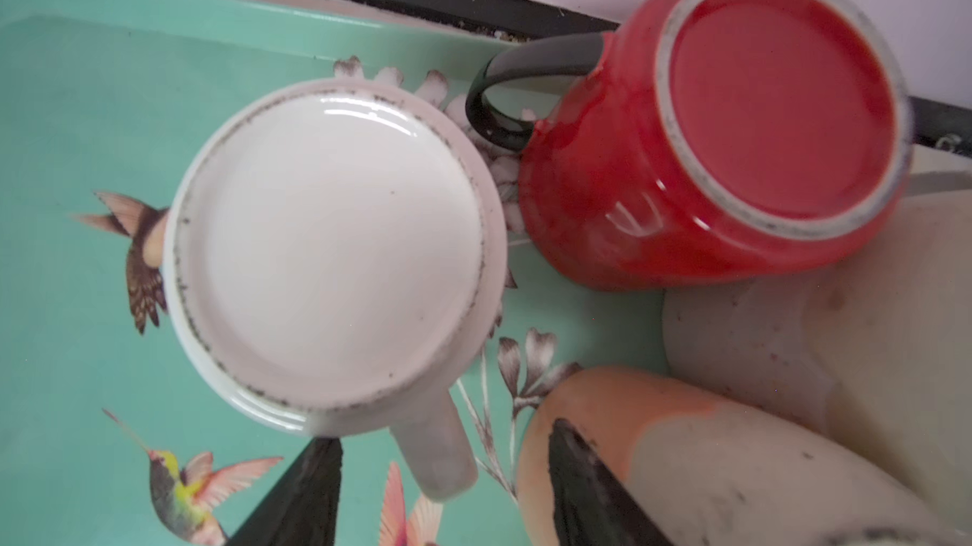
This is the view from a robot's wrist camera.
In a top-to-bottom list of what's in the photo, would the red mug located at (x=723, y=154) be placed ahead of the white mug located at (x=326, y=259)?
A) no
B) yes
Answer: B
If a printer prints this photo starting from its top edge, which of the cream mug located at (x=861, y=321) or the red mug located at (x=723, y=154) gets printed first?
A) the cream mug
B) the red mug
Answer: B
After swapping the positions of the overturned peach mug located at (x=638, y=460) and the white mug located at (x=326, y=259) in an editor, which side of the white mug located at (x=326, y=259) is the overturned peach mug located at (x=638, y=460) on, left or right?
A) right
B) left
Answer: B
If every pixel's y is replaced by the image height minus y, which side of the overturned peach mug located at (x=638, y=460) does the white mug located at (x=326, y=259) land on, left or right?
A) right
B) left
Answer: B
Should someone behind the camera, looking the same way, grab the red mug located at (x=723, y=154) with their left or right hand if they want to reach across their body?
A) right
B) left
Answer: B
From the camera's view, to which side is the red mug located at (x=723, y=154) displaced from the gripper, left or right?
A) right
B) left
Answer: A
